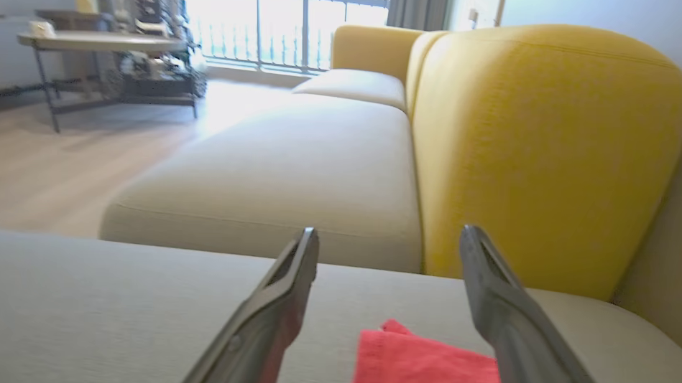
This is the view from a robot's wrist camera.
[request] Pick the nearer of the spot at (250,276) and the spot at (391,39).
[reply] the spot at (250,276)
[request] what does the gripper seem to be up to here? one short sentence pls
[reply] it looks like it's reaching to pick up a piece of red fabric from the sofa.
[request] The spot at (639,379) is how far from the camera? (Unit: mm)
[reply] roughly 304 mm
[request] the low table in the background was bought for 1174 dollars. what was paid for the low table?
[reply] the low table cost 1174 dollars.
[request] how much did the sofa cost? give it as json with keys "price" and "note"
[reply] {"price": null, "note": "can't tell the price from a photo"}
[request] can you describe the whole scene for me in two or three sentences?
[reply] a gripper with two dark fingers is held over a sofa with pale grey seats and a yellow back, with a bit of red fabric between the fingers. behind it there's a light wooden floor and a low table with thin dark legs. at the back, bright light comes in through a big window with a railing outside.
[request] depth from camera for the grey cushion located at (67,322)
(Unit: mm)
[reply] roughly 330 mm
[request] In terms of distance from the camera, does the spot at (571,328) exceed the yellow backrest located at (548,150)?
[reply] no
